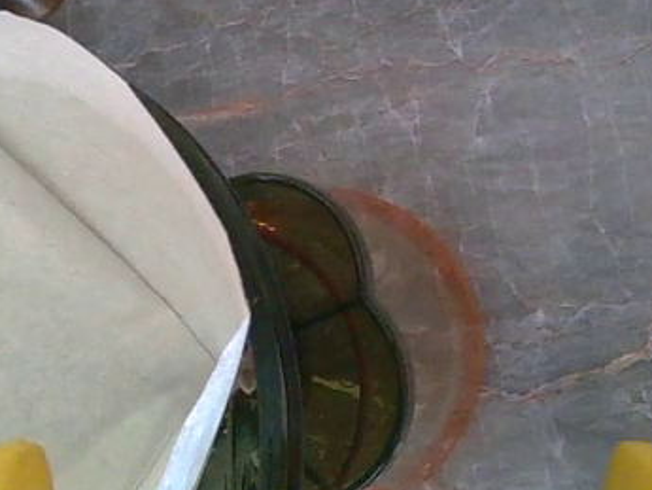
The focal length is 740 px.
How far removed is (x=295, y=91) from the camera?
265 millimetres

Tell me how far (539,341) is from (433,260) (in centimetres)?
4.2

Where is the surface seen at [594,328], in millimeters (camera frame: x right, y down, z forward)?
(83, 25, 229)

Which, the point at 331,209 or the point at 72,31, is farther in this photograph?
the point at 72,31

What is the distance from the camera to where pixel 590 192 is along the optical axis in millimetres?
231

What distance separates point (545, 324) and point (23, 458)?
0.592 ft

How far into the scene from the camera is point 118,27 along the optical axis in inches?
11.49

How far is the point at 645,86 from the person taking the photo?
0.740 feet

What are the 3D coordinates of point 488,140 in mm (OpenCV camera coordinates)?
(53, -34, 241)

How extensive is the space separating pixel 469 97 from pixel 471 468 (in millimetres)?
121

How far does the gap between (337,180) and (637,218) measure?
9.8cm

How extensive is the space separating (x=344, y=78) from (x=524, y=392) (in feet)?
0.398

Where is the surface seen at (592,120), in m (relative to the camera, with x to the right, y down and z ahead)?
(0.084, -0.039, 0.231)

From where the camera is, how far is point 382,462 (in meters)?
0.157

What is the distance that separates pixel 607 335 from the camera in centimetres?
22.8

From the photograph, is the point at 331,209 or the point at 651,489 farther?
the point at 331,209

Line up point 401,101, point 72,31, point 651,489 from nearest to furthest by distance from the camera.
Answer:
1. point 651,489
2. point 401,101
3. point 72,31

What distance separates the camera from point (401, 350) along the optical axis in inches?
6.23

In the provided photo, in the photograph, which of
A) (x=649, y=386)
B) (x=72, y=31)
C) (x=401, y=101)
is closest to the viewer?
(x=649, y=386)

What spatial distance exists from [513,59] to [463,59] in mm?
16

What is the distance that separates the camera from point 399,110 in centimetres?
25.2

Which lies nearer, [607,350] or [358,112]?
[607,350]

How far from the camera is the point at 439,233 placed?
0.809 feet
